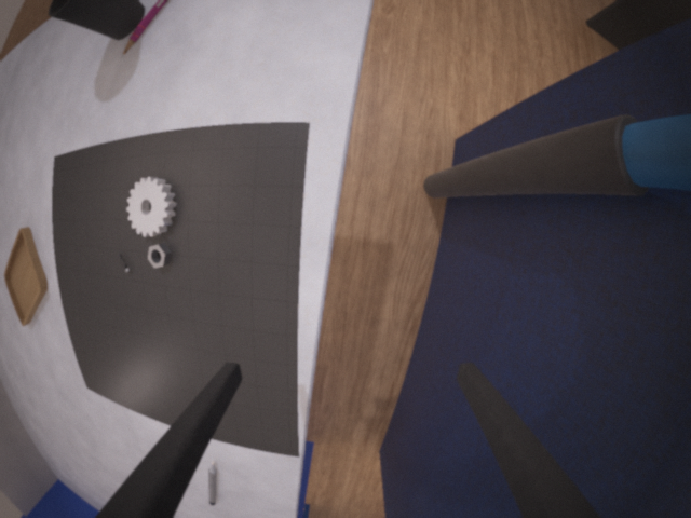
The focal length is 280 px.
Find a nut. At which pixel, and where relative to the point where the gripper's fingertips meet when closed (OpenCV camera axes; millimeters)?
(156, 258), offset (-173, -55, 90)

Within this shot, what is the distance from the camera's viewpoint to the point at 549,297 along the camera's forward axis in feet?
1.222

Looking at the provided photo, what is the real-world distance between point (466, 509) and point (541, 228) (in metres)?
0.608

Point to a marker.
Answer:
(212,484)

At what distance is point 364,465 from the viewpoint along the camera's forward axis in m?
1.255

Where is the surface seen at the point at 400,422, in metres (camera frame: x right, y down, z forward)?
(0.233, 0.698, 1.027)

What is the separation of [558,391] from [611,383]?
103 millimetres

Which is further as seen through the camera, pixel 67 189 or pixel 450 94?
pixel 450 94

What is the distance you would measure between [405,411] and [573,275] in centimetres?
91.0

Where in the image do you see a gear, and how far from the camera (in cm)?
[159,206], 19.3 cm

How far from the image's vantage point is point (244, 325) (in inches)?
8.82

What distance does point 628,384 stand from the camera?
0.572 feet

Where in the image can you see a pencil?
(144, 25)

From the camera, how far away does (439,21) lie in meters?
0.822

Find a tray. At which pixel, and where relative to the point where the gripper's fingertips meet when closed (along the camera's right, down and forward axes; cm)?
(34,283), offset (-47.5, -1.8, 10.6)

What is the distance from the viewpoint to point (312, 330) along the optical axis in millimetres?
224

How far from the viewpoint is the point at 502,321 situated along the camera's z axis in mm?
505

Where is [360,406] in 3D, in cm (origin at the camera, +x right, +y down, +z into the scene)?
(6.8, 68.4, 116.2)

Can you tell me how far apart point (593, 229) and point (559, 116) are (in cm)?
23.0

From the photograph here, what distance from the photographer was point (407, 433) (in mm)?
902

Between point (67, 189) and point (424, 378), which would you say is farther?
point (424, 378)

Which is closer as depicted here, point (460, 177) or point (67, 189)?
point (67, 189)
